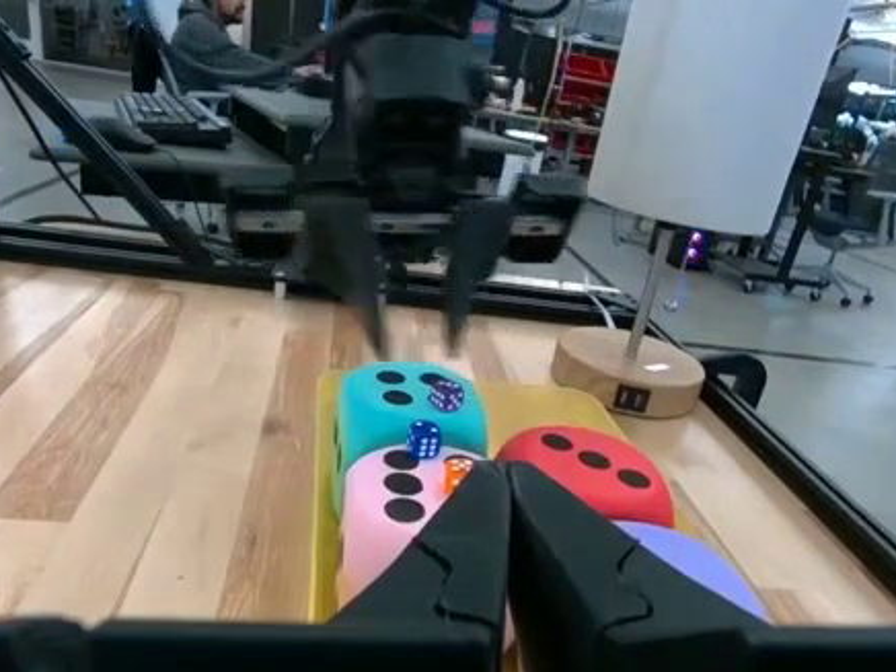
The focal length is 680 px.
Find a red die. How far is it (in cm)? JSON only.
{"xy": [592, 463], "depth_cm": 34.3}
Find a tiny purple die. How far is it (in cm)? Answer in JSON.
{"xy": [424, 430], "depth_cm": 32.6}
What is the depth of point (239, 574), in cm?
34.4
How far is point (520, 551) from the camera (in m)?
0.085
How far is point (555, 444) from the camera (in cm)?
35.2
